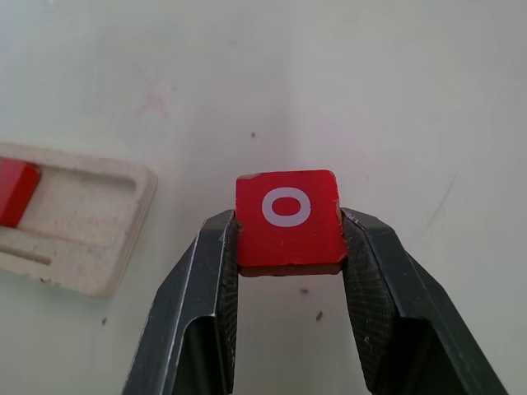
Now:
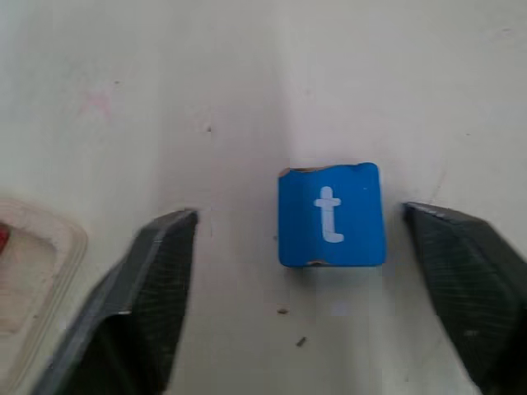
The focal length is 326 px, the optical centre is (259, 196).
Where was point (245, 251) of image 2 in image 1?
hidden
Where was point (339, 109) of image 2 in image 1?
[387, 127]
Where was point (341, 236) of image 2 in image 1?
moved
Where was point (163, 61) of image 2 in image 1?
[237, 78]
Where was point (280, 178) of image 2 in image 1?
moved
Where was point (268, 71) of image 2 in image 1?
[327, 91]
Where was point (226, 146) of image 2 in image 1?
[288, 151]
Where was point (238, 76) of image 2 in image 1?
[301, 93]
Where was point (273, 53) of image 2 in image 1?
[332, 76]
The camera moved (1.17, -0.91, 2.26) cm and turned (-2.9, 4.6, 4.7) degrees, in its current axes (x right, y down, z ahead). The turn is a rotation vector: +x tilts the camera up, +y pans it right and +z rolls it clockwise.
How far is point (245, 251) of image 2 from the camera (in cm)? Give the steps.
Match in image 1: hidden, so can't triangulate
Depth ≈ 10.8 cm
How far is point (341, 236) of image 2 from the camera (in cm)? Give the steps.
Match in image 1: it moved, so can't triangulate
Depth ≈ 9.1 cm
